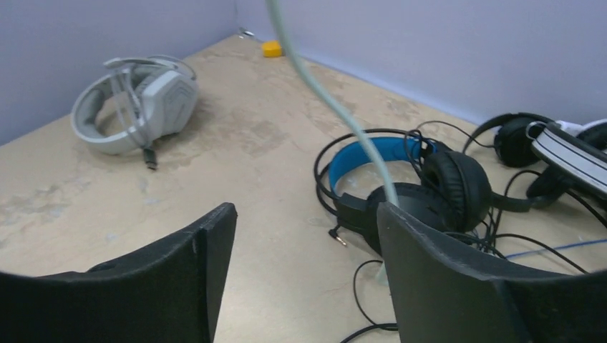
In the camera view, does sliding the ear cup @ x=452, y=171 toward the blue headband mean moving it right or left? left
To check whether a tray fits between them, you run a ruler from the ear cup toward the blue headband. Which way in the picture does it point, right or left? left
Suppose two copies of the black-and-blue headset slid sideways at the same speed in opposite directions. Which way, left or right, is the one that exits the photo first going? right
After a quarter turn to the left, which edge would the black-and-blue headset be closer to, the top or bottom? top
